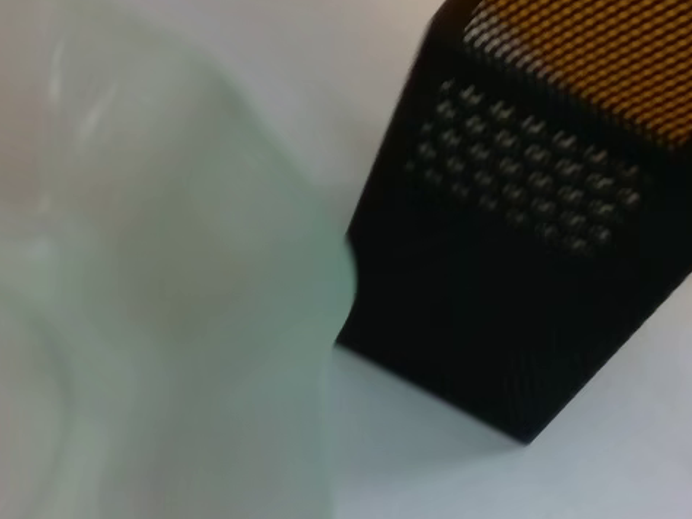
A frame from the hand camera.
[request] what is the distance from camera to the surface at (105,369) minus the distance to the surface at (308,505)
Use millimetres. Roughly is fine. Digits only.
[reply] 55
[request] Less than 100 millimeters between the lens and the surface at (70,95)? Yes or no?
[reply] No
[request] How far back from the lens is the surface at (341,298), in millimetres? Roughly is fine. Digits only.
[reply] 212
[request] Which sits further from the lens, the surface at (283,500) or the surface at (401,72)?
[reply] surface at (401,72)
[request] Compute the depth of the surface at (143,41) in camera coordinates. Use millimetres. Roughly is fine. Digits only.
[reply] 247
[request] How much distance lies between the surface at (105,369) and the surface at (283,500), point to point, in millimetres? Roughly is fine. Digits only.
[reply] 78
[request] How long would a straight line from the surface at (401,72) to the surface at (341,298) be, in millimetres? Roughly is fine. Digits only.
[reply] 154
